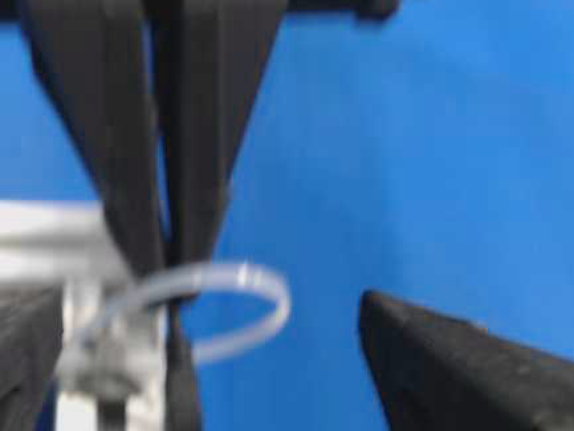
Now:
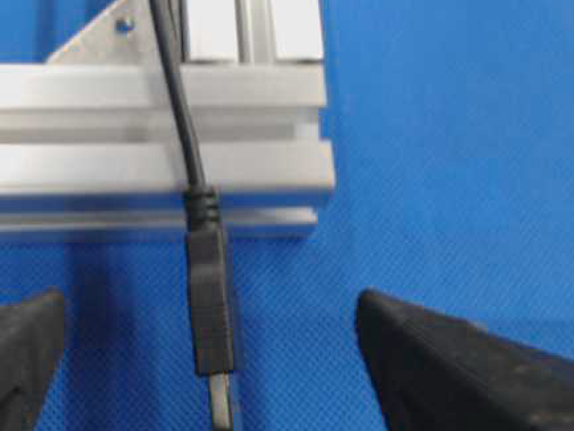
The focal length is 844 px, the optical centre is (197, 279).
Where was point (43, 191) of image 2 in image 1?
out of view
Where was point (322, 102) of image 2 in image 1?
out of view
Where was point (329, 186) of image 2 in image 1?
out of view
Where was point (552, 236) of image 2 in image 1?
out of view
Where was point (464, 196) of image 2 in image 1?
out of view
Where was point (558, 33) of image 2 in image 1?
out of view
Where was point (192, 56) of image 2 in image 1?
out of view
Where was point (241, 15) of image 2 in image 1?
out of view
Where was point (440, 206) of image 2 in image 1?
out of view
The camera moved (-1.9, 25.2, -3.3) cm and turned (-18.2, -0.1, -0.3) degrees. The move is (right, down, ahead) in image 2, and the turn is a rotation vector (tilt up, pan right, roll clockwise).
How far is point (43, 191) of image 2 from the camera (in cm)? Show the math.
Match in image 1: out of view, so can't triangulate
Depth by eye: about 17.0 cm
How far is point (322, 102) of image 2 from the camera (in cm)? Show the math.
Match in image 1: out of view, so can't triangulate
Depth by eye: about 18.2 cm
